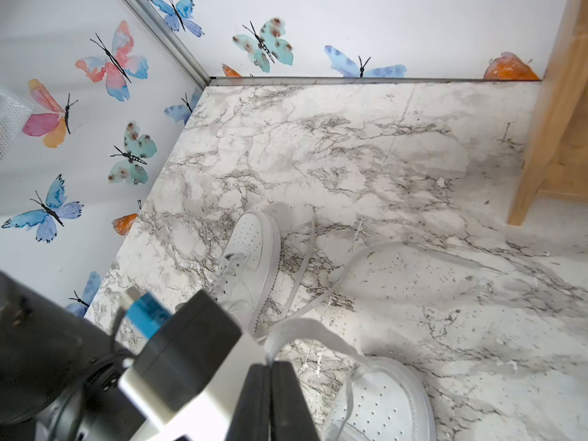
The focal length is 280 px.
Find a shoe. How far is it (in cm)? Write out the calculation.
Pixel: (251, 257)
Opposite edges: (219, 259), (274, 280)
Size in the image = √((274 - 219)² + (280 - 259)²) = 59 px
True size ≈ 8.4 cm
Depth = focal length × true size / size in the image = 280 × 8.4 / 59 = 39.9 cm
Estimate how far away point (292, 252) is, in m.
0.425
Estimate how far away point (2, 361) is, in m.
0.117
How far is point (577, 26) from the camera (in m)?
0.138
